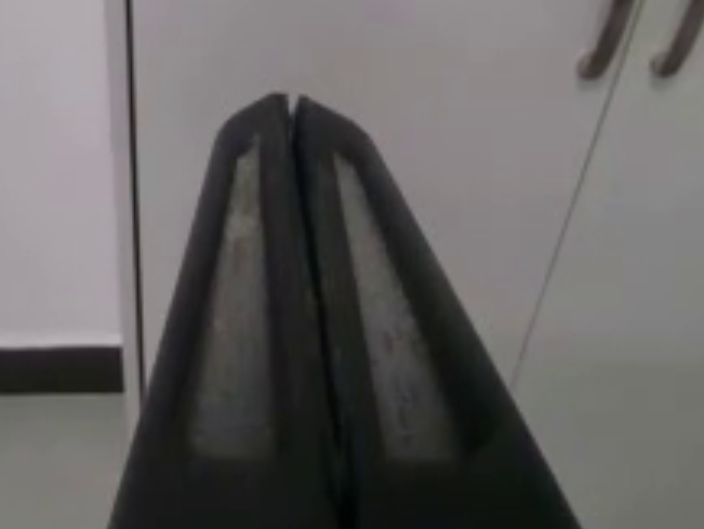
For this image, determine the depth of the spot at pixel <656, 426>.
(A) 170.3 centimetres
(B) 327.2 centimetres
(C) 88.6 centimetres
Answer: C
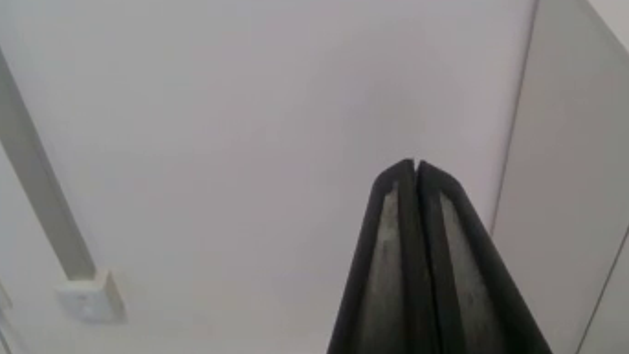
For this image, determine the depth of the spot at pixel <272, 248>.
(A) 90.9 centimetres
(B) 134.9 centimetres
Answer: A
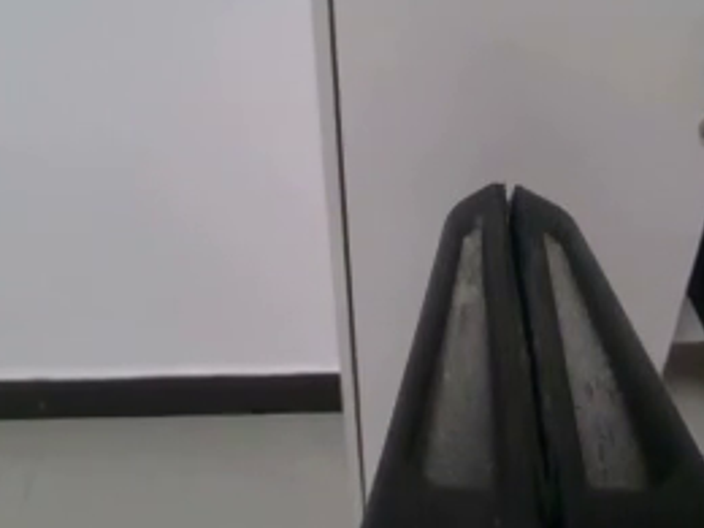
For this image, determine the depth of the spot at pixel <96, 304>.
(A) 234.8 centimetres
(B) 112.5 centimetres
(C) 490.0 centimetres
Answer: B
